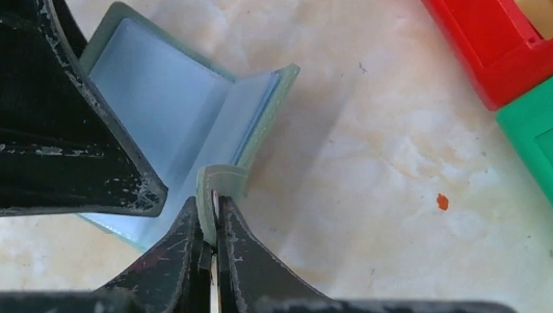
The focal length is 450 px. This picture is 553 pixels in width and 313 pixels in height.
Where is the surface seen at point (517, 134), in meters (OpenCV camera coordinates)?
(0.089, -0.008, 0.178)

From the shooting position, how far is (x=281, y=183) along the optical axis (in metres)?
0.223

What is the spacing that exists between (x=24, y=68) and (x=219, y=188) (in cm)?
7.1

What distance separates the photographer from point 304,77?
23.3cm

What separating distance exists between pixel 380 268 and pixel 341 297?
2.2cm

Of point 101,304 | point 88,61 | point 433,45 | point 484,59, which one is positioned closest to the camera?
point 101,304

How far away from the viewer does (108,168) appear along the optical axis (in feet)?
0.503

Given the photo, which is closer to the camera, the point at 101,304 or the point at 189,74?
the point at 101,304

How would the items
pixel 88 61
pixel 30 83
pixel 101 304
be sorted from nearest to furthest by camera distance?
pixel 101 304, pixel 30 83, pixel 88 61

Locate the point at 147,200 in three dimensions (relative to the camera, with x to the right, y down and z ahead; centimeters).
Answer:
(-5.0, 1.7, 16.8)

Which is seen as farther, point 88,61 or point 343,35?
point 343,35

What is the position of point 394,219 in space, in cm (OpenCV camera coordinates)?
(5.2, 2.9, 21.1)

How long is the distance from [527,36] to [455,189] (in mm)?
70

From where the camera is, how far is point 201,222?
116 mm

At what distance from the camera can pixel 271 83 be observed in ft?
0.596

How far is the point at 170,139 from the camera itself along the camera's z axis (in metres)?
0.215

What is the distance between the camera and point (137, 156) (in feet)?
0.518

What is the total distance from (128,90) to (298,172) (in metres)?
0.092

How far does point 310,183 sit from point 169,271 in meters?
0.142

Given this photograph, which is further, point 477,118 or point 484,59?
point 477,118

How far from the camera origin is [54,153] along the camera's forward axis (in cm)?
14.1

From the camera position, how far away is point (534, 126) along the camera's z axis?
0.172m

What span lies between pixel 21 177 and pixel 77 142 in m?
0.021
